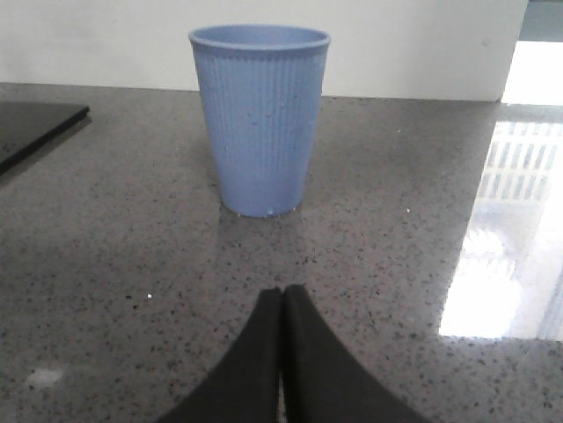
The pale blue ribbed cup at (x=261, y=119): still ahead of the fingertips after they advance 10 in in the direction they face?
No

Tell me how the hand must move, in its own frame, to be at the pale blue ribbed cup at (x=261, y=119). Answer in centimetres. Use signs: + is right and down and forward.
(-1, -3, 14)

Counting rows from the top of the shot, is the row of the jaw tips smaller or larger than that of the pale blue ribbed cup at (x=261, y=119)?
Larger

